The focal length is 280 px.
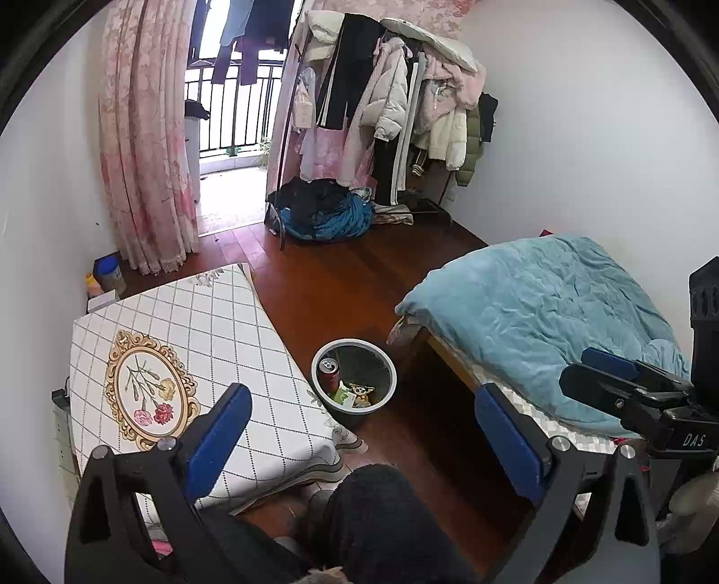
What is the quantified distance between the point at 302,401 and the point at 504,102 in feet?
7.189

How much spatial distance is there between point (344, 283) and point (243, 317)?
86.0cm

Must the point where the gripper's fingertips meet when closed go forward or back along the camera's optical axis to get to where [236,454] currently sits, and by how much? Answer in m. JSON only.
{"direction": "forward", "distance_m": 0.260}

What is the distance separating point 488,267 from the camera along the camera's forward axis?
76.0 cm

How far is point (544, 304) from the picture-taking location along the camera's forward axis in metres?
0.724

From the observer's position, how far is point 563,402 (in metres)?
0.526

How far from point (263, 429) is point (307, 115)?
1.383m

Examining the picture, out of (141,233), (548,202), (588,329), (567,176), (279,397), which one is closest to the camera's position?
(279,397)

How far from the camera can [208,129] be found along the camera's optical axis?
2.038 m

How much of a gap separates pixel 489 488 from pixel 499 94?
2363mm

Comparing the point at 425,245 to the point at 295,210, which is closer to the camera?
the point at 295,210

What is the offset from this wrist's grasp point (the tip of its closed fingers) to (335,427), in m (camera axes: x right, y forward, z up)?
(-0.050, 0.356, -0.197)

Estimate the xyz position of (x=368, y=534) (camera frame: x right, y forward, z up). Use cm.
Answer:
(1.0, 29.6, -33.2)

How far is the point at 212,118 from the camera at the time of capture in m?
1.974

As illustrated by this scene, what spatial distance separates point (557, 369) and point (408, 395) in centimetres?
59.8

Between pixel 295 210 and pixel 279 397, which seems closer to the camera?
pixel 279 397

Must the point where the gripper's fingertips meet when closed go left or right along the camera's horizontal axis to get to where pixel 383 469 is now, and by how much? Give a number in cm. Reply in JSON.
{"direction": "right", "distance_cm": 3.8}

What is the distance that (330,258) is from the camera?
156.6 cm

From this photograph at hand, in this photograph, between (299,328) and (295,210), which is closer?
(299,328)

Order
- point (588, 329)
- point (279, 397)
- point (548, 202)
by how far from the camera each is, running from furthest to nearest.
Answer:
point (548, 202)
point (588, 329)
point (279, 397)

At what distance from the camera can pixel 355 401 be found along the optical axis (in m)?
0.849

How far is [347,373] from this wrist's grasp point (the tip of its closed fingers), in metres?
0.815

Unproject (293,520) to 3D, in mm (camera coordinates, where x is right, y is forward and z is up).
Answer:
(-210, 639, -663)

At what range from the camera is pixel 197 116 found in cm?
129.5

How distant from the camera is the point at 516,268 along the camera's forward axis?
2.686ft

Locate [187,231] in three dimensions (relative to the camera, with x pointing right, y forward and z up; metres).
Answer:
(-0.956, 1.257, 0.404)

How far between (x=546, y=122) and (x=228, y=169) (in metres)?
2.873
